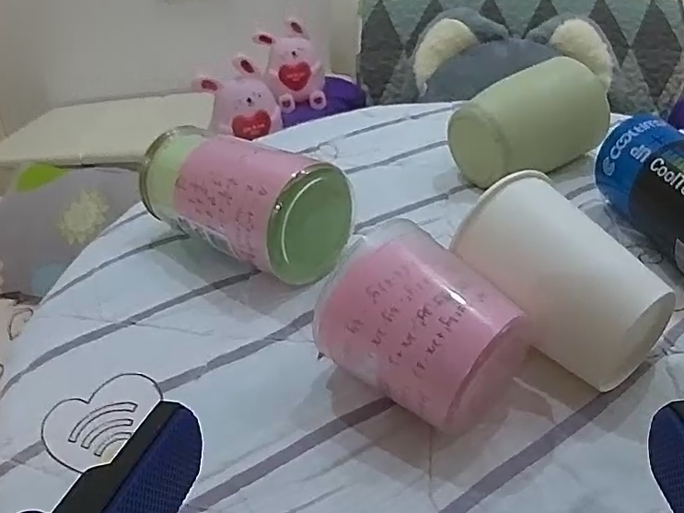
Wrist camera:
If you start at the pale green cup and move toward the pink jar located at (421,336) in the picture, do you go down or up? down
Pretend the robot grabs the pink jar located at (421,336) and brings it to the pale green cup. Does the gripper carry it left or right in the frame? right
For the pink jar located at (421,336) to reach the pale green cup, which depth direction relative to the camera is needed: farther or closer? farther
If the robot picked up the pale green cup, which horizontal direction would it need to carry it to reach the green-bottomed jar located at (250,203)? left
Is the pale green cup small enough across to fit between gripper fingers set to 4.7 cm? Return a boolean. False
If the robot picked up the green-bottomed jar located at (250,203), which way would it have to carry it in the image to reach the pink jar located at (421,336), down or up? down
